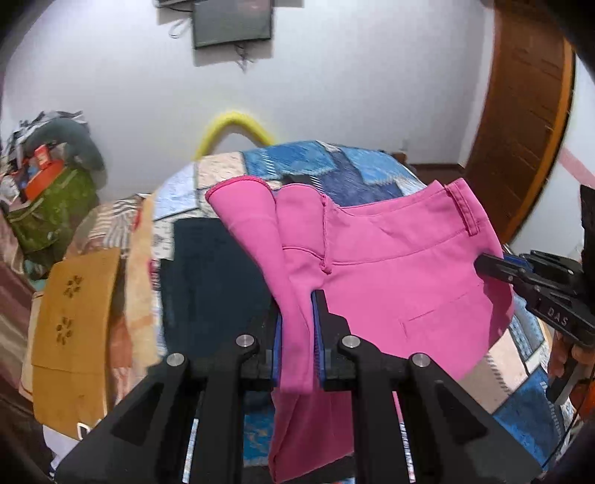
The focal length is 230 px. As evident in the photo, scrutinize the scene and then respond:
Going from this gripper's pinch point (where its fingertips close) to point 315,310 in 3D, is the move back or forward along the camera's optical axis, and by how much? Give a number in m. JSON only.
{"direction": "back", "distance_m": 0.031}

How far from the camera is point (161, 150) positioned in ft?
3.655

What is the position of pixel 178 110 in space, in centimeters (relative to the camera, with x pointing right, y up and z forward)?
(-66.4, 71.7, 99.2)

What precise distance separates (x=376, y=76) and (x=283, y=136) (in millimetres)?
747

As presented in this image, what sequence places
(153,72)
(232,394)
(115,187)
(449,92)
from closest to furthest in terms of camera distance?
(232,394)
(153,72)
(115,187)
(449,92)

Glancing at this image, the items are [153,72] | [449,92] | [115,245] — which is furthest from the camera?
[449,92]

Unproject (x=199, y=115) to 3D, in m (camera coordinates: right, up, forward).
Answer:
(-0.552, 0.695, 1.058)

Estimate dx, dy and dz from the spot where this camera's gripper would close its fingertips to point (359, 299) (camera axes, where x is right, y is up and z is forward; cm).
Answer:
(3.8, -0.3, 0.5)

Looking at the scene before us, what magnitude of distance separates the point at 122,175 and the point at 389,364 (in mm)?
1626

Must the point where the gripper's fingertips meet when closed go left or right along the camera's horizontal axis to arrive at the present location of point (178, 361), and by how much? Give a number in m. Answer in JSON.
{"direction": "left", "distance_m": 0.041}

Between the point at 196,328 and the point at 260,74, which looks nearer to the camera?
the point at 196,328

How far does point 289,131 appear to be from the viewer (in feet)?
4.266

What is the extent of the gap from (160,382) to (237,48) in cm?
133.8

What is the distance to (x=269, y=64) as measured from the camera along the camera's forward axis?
37.90 inches

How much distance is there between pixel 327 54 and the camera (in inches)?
38.74

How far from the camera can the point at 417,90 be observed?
125.1 centimetres

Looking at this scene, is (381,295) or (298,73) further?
(298,73)

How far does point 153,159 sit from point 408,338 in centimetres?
149.1

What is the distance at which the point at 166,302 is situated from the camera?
304 millimetres

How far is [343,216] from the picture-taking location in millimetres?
158

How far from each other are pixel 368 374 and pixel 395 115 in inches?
69.38

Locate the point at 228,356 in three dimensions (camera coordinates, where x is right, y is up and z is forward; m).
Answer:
(-0.023, -0.039, 0.067)

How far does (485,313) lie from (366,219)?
0.445 ft

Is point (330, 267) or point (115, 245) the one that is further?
point (115, 245)

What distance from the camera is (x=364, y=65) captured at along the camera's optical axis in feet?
3.514

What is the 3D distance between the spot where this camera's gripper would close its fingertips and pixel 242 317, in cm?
20.3

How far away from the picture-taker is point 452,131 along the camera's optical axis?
159.4 cm
